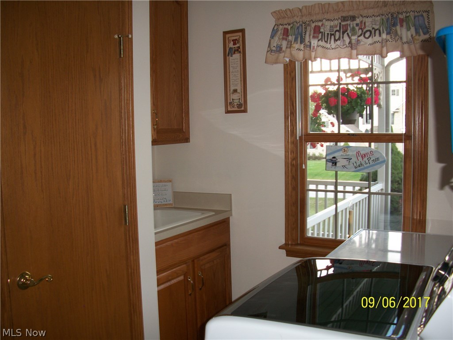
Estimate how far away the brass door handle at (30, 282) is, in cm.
164.8
